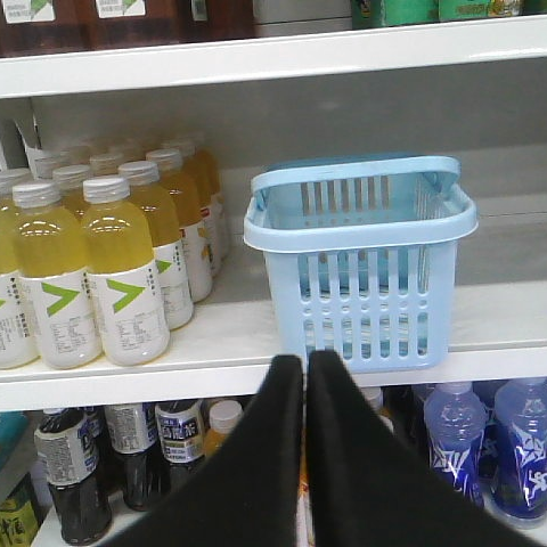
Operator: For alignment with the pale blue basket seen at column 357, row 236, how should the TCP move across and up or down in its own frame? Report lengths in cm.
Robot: It's 4.9 cm right and 8.2 cm down in the gripper's frame.
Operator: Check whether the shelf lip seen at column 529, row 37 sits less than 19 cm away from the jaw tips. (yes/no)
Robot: no
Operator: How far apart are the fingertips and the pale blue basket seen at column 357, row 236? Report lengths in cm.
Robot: 33.1 cm away.
